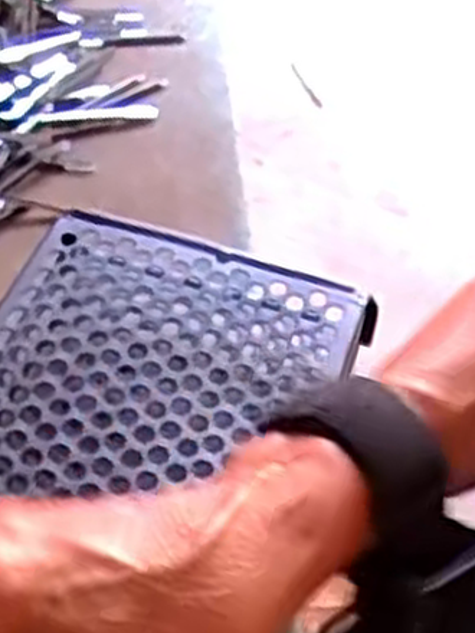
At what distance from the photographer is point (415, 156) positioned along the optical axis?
4.622ft

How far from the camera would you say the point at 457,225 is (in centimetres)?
136.1

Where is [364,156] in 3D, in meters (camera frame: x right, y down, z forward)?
(0.163, -0.205, 1.397)

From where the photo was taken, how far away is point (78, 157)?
0.606 metres

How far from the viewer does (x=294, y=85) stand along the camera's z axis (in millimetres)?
1479

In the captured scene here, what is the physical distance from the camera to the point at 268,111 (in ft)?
4.812

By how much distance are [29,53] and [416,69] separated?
97.3 cm

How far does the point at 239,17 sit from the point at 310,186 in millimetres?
361

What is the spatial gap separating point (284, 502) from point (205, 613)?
0.117 feet

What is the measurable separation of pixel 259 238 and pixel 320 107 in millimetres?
249

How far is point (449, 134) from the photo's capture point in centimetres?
143.3

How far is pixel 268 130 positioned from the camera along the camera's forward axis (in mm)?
1442

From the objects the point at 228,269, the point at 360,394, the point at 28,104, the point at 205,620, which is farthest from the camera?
the point at 28,104

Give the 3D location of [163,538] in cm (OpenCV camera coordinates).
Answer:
(-1.9, 5.6, 28.9)

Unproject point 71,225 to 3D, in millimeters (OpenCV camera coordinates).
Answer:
(-75, -41, 496)

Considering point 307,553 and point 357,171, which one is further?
point 357,171

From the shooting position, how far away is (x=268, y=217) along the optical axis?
4.346 ft

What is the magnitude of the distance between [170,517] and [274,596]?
0.033m

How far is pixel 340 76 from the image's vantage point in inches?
58.63

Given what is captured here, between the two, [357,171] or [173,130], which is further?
[357,171]

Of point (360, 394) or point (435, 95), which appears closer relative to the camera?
point (360, 394)

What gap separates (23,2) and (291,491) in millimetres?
456

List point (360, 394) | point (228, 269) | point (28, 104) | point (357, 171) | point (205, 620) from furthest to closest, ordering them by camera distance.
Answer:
point (357, 171) → point (28, 104) → point (228, 269) → point (360, 394) → point (205, 620)
